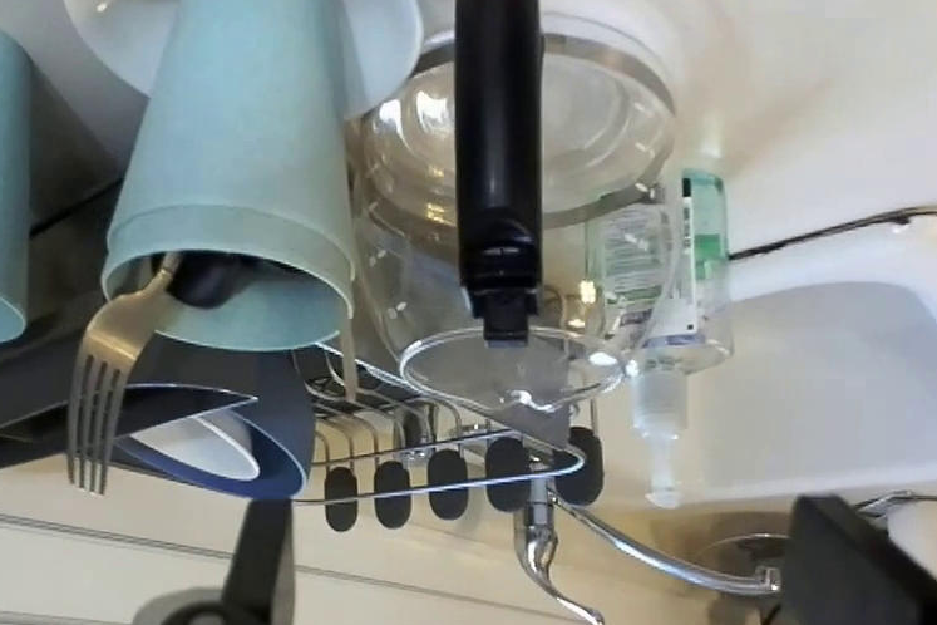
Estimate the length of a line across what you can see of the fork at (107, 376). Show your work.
Actual size ≈ 7.3 cm
Edges: (69, 476), (142, 287)
Apparent size = √((142 - 69)² + (476 - 287)²) = 203 px
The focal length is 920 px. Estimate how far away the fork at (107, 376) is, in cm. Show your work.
Depth = focal length · actual size / apparent size = 920 · 7.3 / 203 = 33.1 cm
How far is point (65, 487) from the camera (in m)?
0.739
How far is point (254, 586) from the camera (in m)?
0.127
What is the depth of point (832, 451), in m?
1.009
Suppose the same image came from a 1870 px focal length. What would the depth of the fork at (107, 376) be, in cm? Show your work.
Depth = focal length · actual size / apparent size = 1870 · 7.3 / 203 = 67.2 cm
